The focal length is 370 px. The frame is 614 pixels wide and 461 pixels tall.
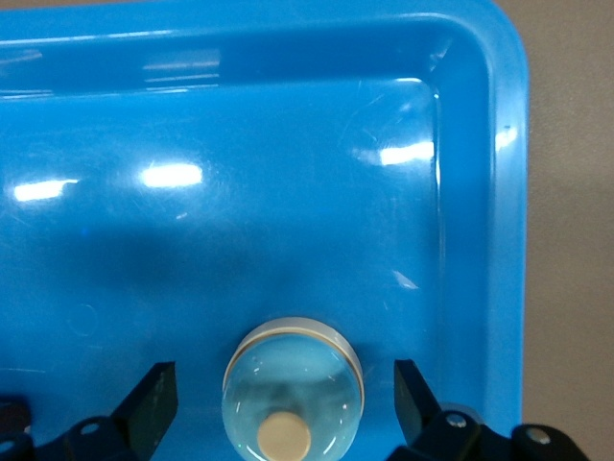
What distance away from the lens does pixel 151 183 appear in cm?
17.3

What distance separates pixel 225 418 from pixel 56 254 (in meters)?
0.114

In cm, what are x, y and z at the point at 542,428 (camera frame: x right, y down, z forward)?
(6.1, 5.1, 9.6)

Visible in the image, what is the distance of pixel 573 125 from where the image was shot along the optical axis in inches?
6.37

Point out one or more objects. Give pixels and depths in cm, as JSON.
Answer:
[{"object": "blue bell", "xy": [291, 390], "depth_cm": 14.5}]

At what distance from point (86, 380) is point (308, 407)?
121mm

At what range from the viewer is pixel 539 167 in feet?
0.539

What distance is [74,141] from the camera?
0.570 feet

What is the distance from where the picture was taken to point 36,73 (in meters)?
0.158

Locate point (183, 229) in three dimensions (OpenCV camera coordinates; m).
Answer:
(-0.059, -0.001, 0.174)

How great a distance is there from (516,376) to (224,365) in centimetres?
12.7

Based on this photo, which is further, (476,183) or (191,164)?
(191,164)

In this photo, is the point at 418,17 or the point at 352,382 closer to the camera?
the point at 418,17

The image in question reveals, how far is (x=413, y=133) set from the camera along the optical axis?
162 mm

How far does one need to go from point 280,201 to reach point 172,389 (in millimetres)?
90

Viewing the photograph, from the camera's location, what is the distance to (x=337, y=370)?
0.151 metres

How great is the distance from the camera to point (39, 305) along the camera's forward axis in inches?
7.23

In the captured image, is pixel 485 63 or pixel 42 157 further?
pixel 42 157
